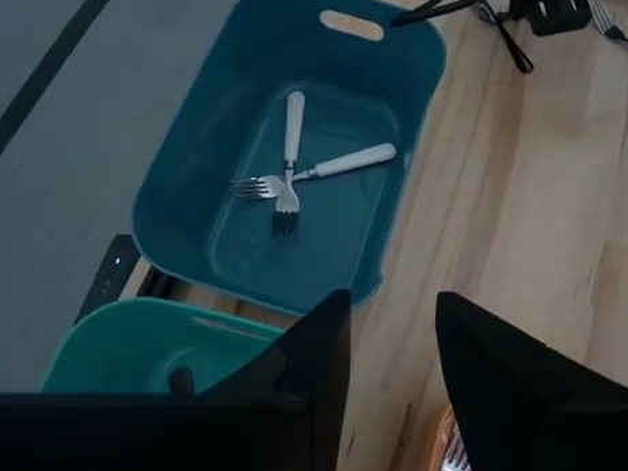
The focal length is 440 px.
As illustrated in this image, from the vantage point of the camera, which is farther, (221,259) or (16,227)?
(16,227)

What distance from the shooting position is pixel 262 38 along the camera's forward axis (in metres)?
0.419

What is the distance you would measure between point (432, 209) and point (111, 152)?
1265 millimetres

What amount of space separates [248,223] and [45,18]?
5.429 ft

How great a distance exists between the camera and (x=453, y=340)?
0.090 metres

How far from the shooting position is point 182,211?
38.1cm

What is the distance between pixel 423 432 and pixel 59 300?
1.215 m

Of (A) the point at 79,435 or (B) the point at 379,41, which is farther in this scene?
(B) the point at 379,41

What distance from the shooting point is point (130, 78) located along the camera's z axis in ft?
5.008

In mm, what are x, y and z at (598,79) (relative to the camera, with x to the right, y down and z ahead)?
(332, -183, 478)

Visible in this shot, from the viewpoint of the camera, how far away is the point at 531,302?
40.2cm

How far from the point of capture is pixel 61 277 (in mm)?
1311

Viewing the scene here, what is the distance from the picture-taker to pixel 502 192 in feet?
1.443

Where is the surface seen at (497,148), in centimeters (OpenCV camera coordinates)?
(19.8, -9.4, 45.6)

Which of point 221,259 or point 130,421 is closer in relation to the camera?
point 130,421

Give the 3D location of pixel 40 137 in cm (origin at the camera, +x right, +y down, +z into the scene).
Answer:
(-85.2, -30.6, 147.0)

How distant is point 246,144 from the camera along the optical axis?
17.95 inches

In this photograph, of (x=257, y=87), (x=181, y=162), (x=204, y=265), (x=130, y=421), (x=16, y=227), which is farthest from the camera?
(x=16, y=227)

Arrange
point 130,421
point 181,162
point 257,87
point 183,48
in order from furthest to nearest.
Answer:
point 183,48, point 257,87, point 181,162, point 130,421

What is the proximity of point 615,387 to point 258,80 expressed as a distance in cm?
43.5

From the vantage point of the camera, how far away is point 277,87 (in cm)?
47.3

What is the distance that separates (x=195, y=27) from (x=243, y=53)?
1345 millimetres

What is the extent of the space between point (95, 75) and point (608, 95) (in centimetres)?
154.7
